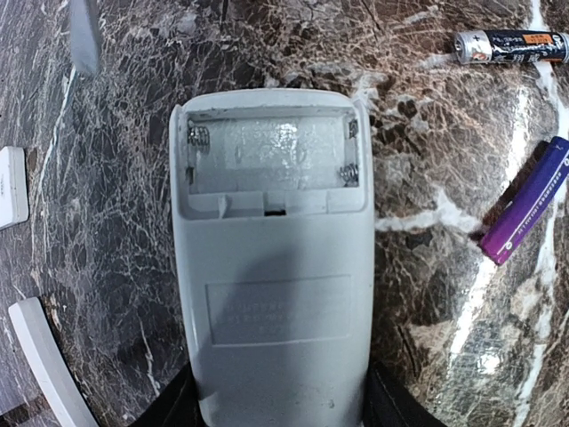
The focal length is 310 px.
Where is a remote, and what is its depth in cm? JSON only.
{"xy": [271, 267], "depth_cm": 7.7}
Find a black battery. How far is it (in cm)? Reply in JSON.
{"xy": [511, 46], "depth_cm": 6.1}
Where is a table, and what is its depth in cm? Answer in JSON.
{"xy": [427, 356], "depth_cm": 8.7}
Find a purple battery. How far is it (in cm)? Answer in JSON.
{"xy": [529, 200], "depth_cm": 6.5}
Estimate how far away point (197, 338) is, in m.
0.077
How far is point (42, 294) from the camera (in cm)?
17.1
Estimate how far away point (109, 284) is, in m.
0.137
